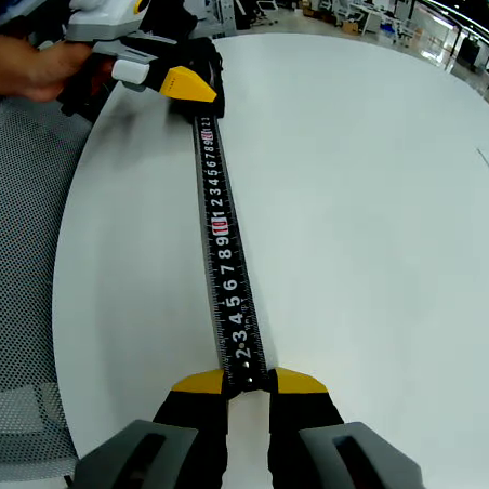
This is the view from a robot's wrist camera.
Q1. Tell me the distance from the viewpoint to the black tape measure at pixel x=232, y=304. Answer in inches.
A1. 4.6 inches

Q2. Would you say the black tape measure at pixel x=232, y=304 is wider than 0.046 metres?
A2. nope

